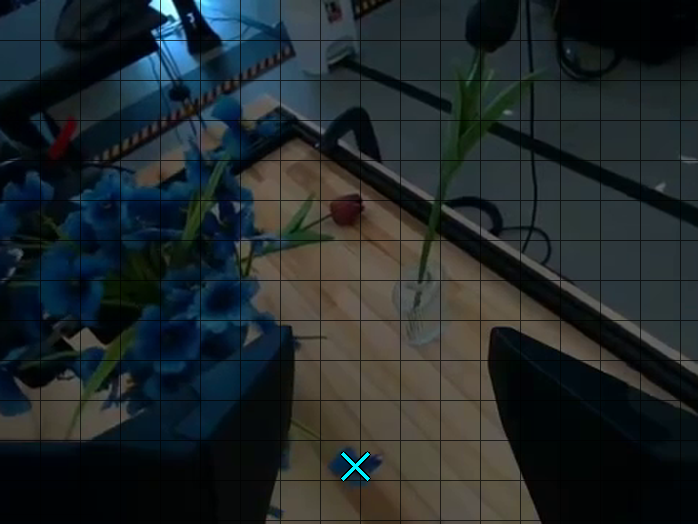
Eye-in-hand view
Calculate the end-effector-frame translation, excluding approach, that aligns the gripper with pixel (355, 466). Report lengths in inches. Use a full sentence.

Depth aside, aligning with pixel (355, 466) needs a move of 0.3 in to the left and 10.8 in down.

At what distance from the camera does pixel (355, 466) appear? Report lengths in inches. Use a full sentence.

The distance from the camera to pixel (355, 466) is 17.3 in.

